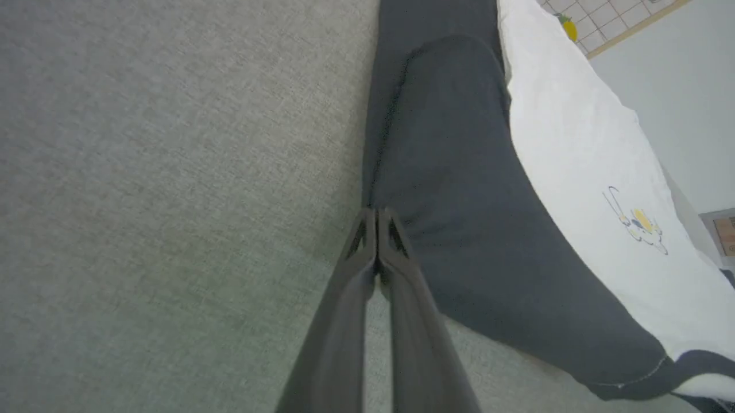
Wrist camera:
**Question:** When you look at this photo, can you tell me which of the two, the spot at pixel (304, 28) or the spot at pixel (576, 186), is positioned farther away from the camera that took it?
**Answer:** The spot at pixel (576, 186), by depth.

**Question:** When you look at this photo, can you tell me which of the two, the spot at pixel (461, 98) or the spot at pixel (360, 189), is positioned farther away from the camera that took it?
**Answer:** The spot at pixel (461, 98), by depth.

**Question:** When you look at this photo, can you tell me which of the two, the spot at pixel (232, 34) or the spot at pixel (68, 128), is positioned farther away from the camera that took it?
**Answer:** The spot at pixel (232, 34), by depth.

**Question:** Work out how far the spot at pixel (89, 392) is from the camera's viewpoint. Measure in inches.
**Answer:** Maybe 3.6 in.

**Question:** Can you estimate how far the spot at pixel (576, 186) is from the spot at pixel (360, 189)? Measure in inches.
**Answer:** Looks like 7.5 in.

